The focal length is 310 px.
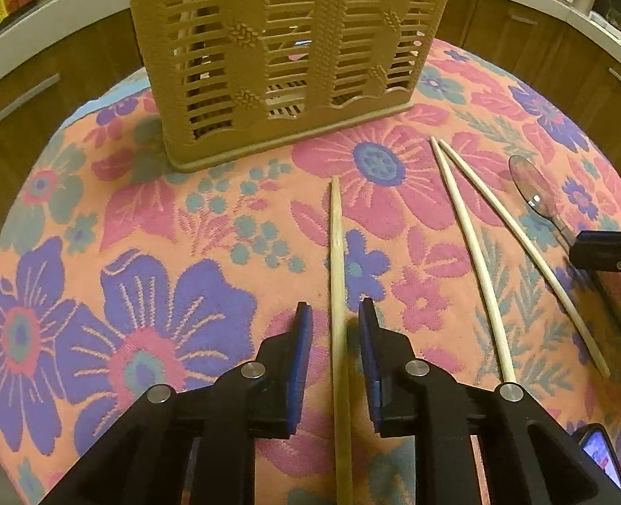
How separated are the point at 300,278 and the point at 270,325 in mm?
26

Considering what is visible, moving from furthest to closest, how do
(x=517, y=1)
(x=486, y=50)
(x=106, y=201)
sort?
(x=486, y=50) → (x=517, y=1) → (x=106, y=201)

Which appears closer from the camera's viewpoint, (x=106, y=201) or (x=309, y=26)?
(x=309, y=26)

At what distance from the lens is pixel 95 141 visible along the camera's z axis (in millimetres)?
182

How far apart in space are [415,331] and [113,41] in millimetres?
409

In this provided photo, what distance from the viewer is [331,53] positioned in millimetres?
141

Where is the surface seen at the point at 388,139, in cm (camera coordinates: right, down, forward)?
(5.2, -7.6, 19.2)

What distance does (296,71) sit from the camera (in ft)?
0.473

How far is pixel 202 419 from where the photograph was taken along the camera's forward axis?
6.6 centimetres

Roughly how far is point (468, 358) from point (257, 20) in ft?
0.606

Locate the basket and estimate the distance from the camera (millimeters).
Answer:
(287,27), 118 millimeters

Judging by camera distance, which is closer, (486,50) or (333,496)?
(333,496)

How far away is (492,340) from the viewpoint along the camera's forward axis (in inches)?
5.13

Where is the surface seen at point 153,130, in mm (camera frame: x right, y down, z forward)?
(-114, -84, 187)

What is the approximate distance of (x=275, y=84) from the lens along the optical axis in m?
0.148

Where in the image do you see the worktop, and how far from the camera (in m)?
(161,229), 0.151 m

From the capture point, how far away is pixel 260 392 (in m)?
0.075

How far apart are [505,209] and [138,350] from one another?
0.717ft

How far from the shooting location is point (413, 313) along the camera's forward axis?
0.137 metres
